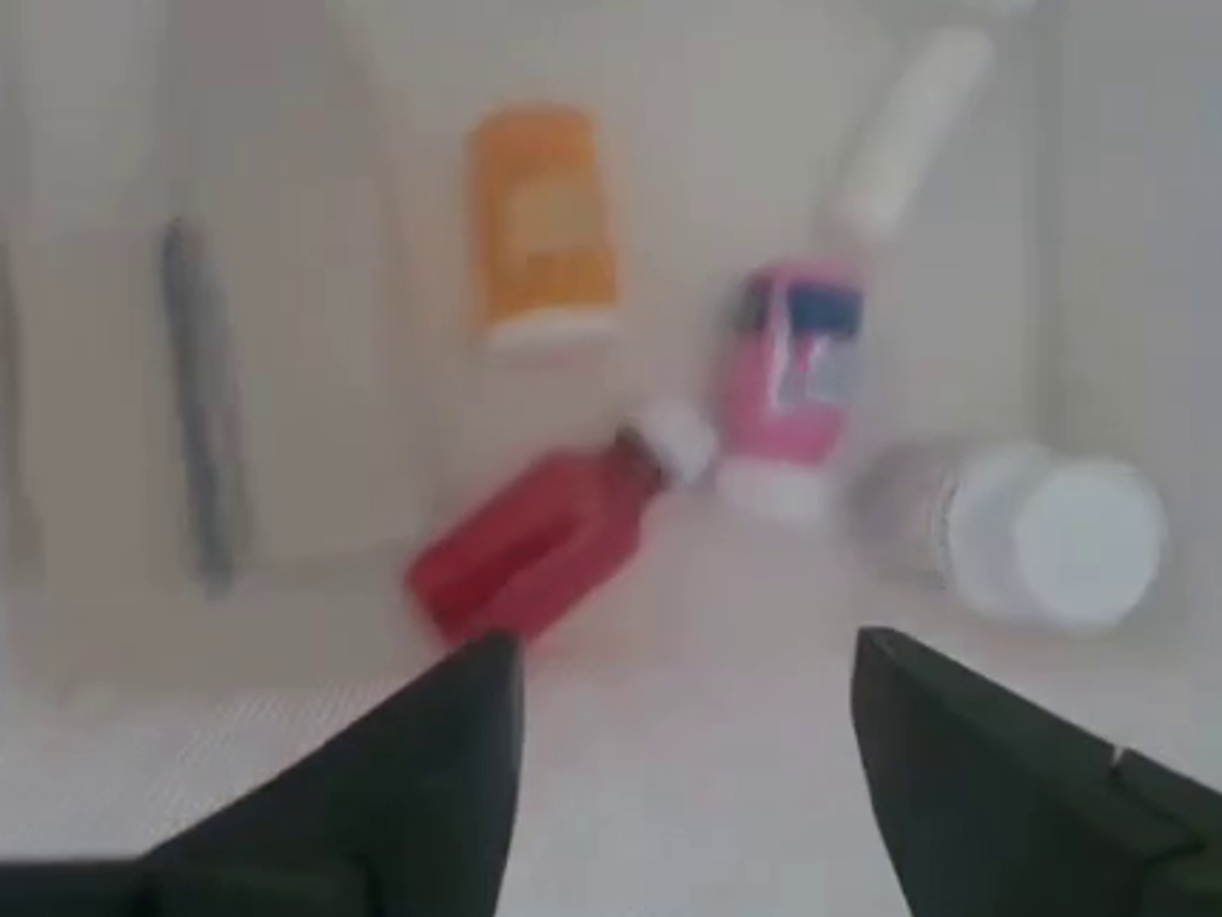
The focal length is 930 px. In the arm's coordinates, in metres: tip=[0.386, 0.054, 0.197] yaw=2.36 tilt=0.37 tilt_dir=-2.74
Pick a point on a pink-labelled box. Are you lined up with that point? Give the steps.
Pink-labelled box: pixel (784, 365)
Spot straight below the gripper: (546, 555)
Error right in the image ≈ 0.074 m
Error up in the image ≈ 0.060 m
Image right, in the arm's axes = (cos(yaw), sin(yaw)) = (cos(2.36), sin(2.36)) = (-0.710, 0.704)
Image up, in the arm's axes = (-sin(yaw), cos(yaw)) = (-0.704, -0.710)
Move = error right × image right + error up × image up = 0.074 × (-0.710, 0.704) + 0.060 × (-0.704, -0.710) = (-0.095, 0.009) m
Target = tip + move = (0.386, 0.054) + (-0.095, 0.009) = (0.291, 0.063) m
Length of the move = √((-0.095)² + 0.009²) = 0.095 m
Lined up (within 0.02 m)? 0.095 ≥ 0.02, so no
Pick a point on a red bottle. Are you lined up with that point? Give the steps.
Red bottle: pixel (542, 531)
Spot straight below the gripper: (546, 555)
Error right in the image ≈ -0.001 m
Error up in the image ≈ 0.008 m
Image right, in the arm's axes = (cos(yaw), sin(yaw)) = (cos(2.36), sin(2.36)) = (-0.710, 0.704)
Image up, in the arm's axes = (-sin(yaw), cos(yaw)) = (-0.704, -0.710)
Move = error right × image right + error up × image up = -0.001 × (-0.710, 0.704) + 0.008 × (-0.704, -0.710) = (-0.005, -0.006) m
Target = tip + move = (0.386, 0.054) + (-0.005, -0.006) = (0.381, 0.048) m
Length of the move = √((-0.005)² + (-0.006)²) = 0.008 m
Lined up (within 0.02 m)? 0.008 < 0.02, so yes
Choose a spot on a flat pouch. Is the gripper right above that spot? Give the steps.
Flat pouch: pixel (200, 365)
Spot straight below the gripper: (546, 555)
Error right in the image ≈ -0.104 m
Error up in the image ≈ 0.058 m
Image right, in the arm's axes = (cos(yaw), sin(yaw)) = (cos(2.36), sin(2.36)) = (-0.710, 0.704)
Image up, in the arm's axes = (-sin(yaw), cos(yaw)) = (-0.704, -0.710)
Move = error right × image right + error up × image up = -0.104 × (-0.710, 0.704) + 0.058 × (-0.704, -0.710) = (0.033, -0.114) m
Target = tip + move = (0.386, 0.054) + (0.033, -0.114) = (0.419, -0.060) m
Length of the move = √(0.033² + (-0.114)²) = 0.119 m
Lined up (within 0.02 m)? 0.119 ≥ 0.02, so no
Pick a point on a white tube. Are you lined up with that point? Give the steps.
White tube: pixel (907, 138)
Spot straight below the gripper: (546, 555)
Error right in the image ≈ 0.123 m
Error up in the image ≈ 0.139 m
Image right, in the arm's axes = (cos(yaw), sin(yaw)) = (cos(2.36), sin(2.36)) = (-0.710, 0.704)
Image up, in the arm's axes = (-sin(yaw), cos(yaw)) = (-0.704, -0.710)
Move = error right × image right + error up × image up = 0.123 × (-0.710, 0.704) + 0.139 × (-0.704, -0.710) = (-0.185, -0.012) m
Target = tip + move = (0.386, 0.054) + (-0.185, -0.012) = (0.201, 0.042) m
Length of the move = √((-0.185)² + (-0.012)²) = 0.185 m
Lined up (within 0.02 m)? 0.185 ≥ 0.02, so no
